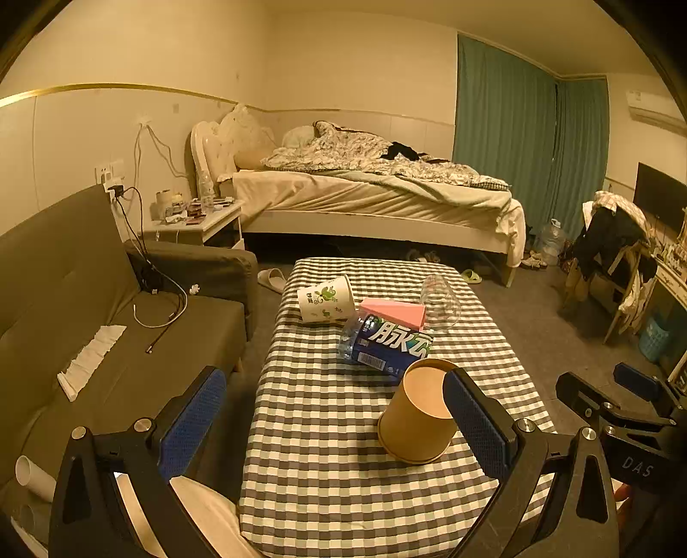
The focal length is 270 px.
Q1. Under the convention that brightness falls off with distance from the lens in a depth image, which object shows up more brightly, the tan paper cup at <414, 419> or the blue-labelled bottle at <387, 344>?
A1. the tan paper cup

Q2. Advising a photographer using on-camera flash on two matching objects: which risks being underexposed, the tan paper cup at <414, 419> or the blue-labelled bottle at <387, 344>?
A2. the blue-labelled bottle

